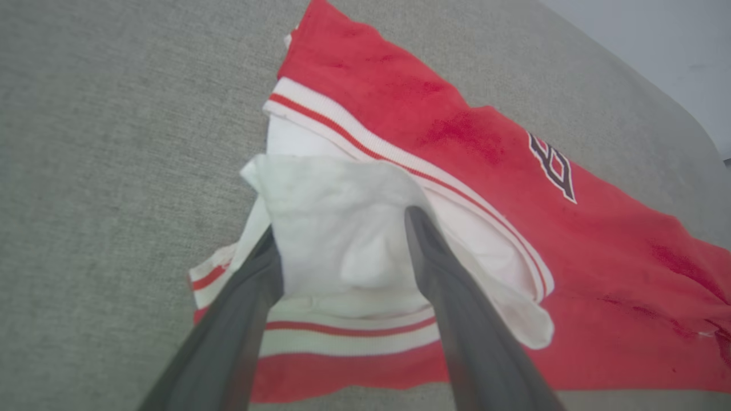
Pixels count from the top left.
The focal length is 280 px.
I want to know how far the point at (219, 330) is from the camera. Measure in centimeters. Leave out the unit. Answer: 6.0
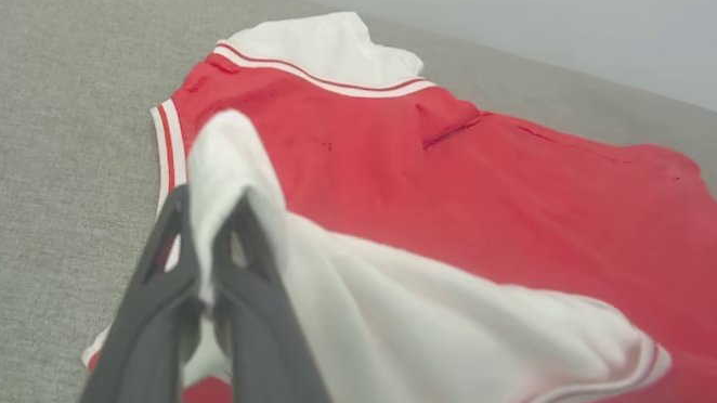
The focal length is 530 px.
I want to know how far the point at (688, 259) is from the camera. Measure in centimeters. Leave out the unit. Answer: 40.5
